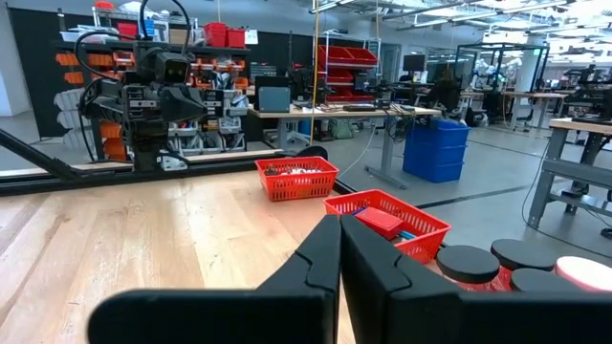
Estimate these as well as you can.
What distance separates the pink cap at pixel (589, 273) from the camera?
24.4 cm
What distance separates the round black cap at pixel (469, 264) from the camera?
24.7 cm
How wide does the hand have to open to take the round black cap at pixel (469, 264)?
4.6 cm
